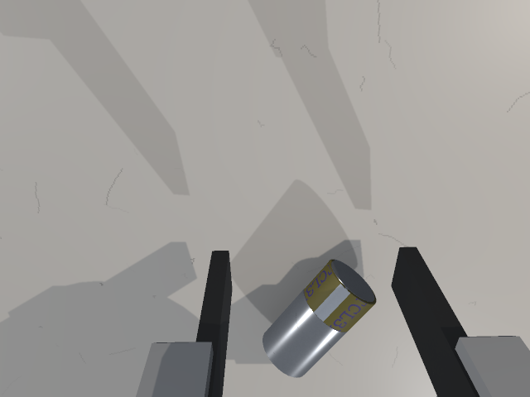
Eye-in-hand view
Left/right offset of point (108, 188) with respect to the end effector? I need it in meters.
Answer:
Left: 0.089 m.
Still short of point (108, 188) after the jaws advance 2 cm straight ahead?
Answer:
Yes.
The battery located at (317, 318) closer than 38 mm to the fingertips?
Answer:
Yes.
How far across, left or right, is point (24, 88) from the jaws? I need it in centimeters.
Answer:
Left: 11.8 cm.
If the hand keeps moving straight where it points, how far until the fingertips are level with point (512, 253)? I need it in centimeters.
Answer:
1.4 cm.
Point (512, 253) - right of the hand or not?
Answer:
Yes.
